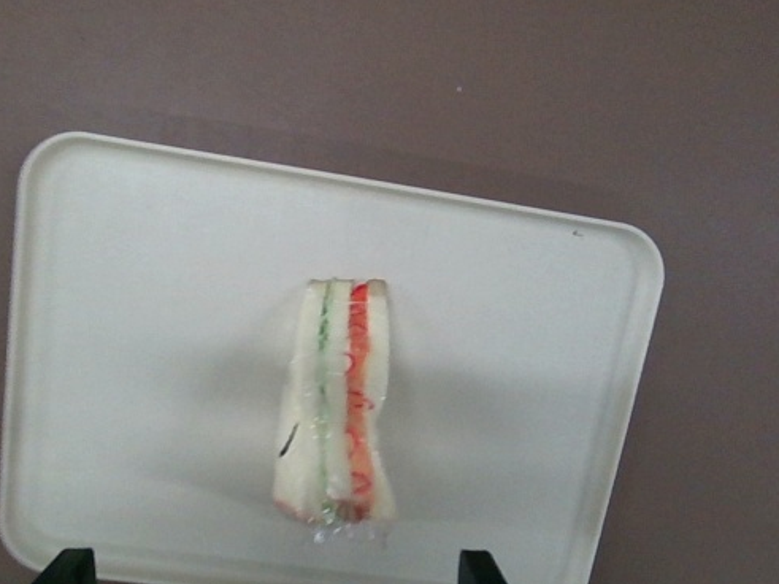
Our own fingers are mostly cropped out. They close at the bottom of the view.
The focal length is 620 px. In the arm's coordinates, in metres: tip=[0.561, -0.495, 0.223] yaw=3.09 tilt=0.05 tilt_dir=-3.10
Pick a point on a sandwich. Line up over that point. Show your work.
Sandwich: pixel (338, 416)
Spot straight below the gripper: (288, 405)
Error right in the picture ≈ 0.025 m
Error up in the picture ≈ 0.001 m
Picture right, in the arm's axes = (cos(yaw), sin(yaw)) = (cos(3.09), sin(3.09)) = (-0.999, 0.052)
Picture up, in the arm's axes = (-sin(yaw), cos(yaw)) = (-0.052, -0.999)
Move = error right · picture right + error up · picture up = 0.025 · (-0.999, 0.052) + 0.001 · (-0.052, -0.999) = (-0.025, 0.000) m
Target = tip + move = (0.561, -0.495) + (-0.025, 0.000) = (0.536, -0.495) m
Distance to move = √((-0.025)² + 0.000²) = 0.025 m
Lined up to begin with (within 0.02 m)? 0.025 ≥ 0.02, so no
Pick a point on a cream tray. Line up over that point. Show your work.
Cream tray: pixel (134, 289)
Spot straight below the gripper: (288, 405)
Error right in the picture ≈ -0.090 m
Error up in the picture ≈ 0.062 m
Picture right, in the arm's axes = (cos(yaw), sin(yaw)) = (cos(3.09), sin(3.09)) = (-0.999, 0.052)
Picture up, in the arm's axes = (-sin(yaw), cos(yaw)) = (-0.052, -0.999)
Move = error right · picture right + error up · picture up = -0.090 · (-0.999, 0.052) + 0.062 · (-0.052, -0.999) = (0.087, -0.067) m
Target = tip + move = (0.561, -0.495) + (0.087, -0.067) = (0.648, -0.562) m
Distance to move = √(0.087² + (-0.067)²) = 0.110 m
Lined up to begin with (within 0.02 m)? 0.110 ≥ 0.02, so no
